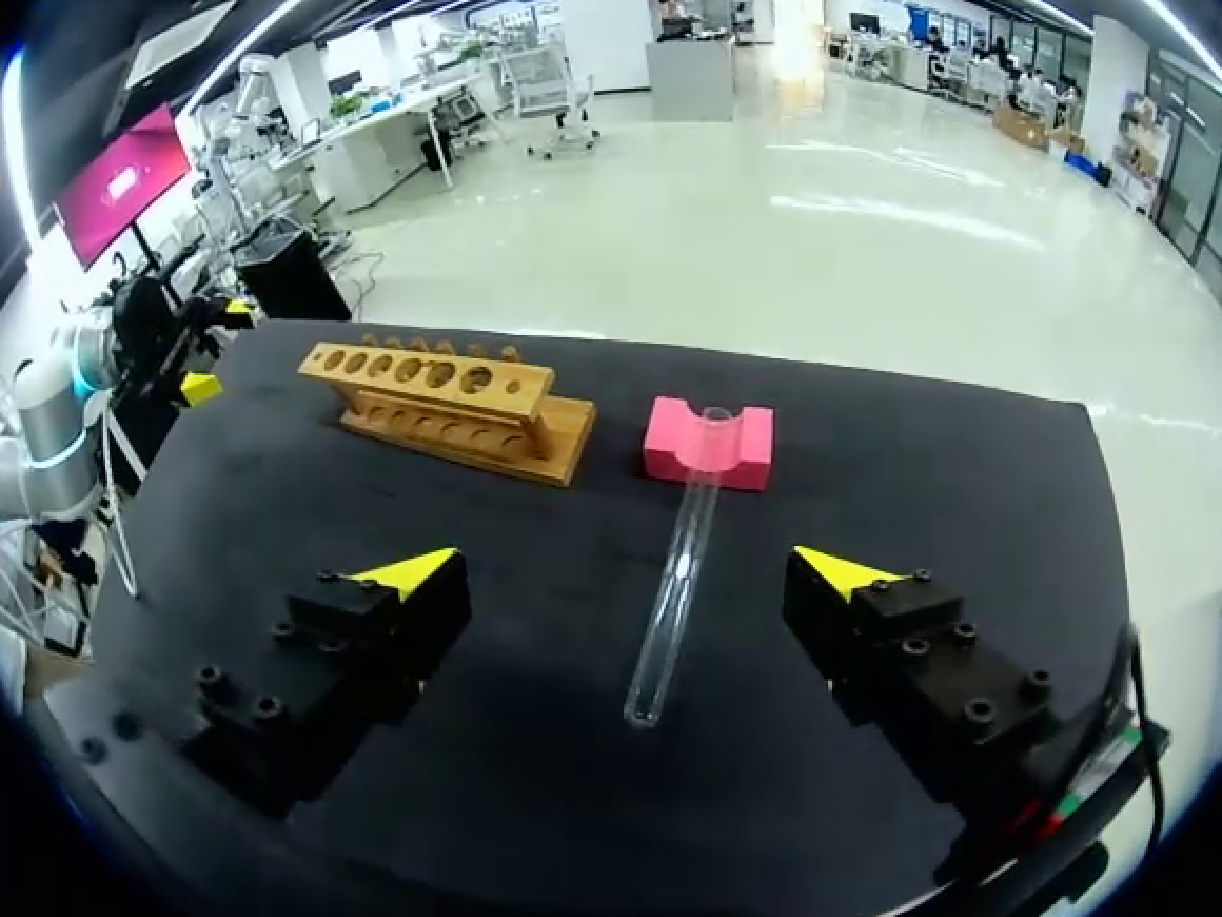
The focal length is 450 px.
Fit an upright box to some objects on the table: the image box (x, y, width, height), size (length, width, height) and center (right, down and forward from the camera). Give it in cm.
wooden test tube rack: [299, 342, 297, 145], [23.9, 6.5, 8.5], [-13.9, -3.8, 31.7] cm
pink block: [645, 396, 128, 95], [7.9, 4.2, 3.9], [6.4, -0.4, 28.6] cm

